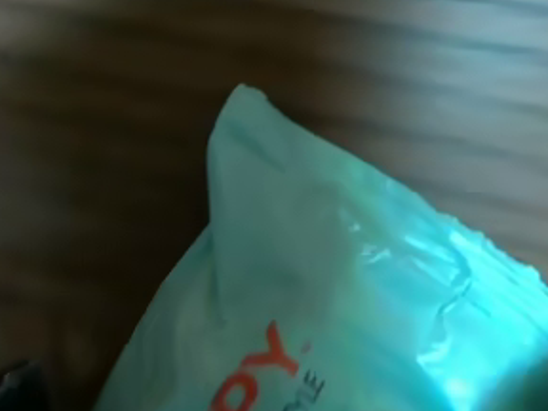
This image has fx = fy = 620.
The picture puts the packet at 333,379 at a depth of 7.7 centimeters.
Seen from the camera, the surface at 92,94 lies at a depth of 9.3 centimeters.
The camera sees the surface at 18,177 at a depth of 9.7 centimeters.
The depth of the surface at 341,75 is 9.0 centimeters.
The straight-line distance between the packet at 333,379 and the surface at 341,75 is 4.3 centimeters.
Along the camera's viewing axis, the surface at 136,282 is 9.9 centimeters out.
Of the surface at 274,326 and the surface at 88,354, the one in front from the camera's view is the surface at 274,326.
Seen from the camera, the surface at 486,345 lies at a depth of 8.6 centimeters.
